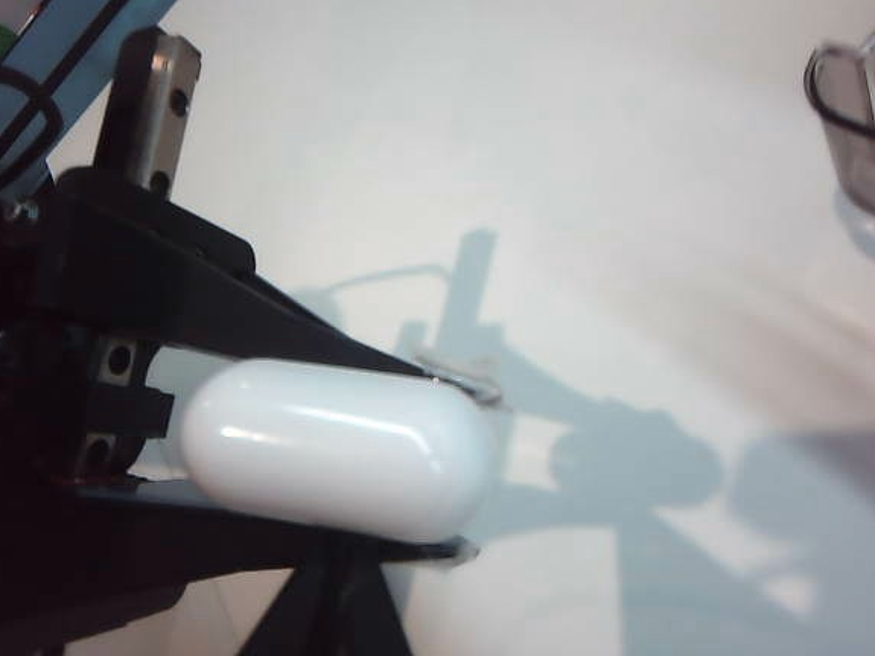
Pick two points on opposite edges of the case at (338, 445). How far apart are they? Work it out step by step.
True size: about 2.2 cm
Opposite edges: (324, 526), (352, 370)
Apparent size = sqrt((352 - 324)^2 + (526 - 370)^2) = 158 px
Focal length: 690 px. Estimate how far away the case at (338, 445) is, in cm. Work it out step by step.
Distance = focal length * true size / apparent size = 690 * 2.2 / 158 = 9.6 cm
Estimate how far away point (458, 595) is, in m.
0.25
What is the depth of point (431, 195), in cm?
35.1
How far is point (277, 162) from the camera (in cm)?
44.6
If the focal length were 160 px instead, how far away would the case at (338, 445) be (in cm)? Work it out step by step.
Distance = focal length * true size / apparent size = 160 * 2.2 / 158 = 2.2 cm
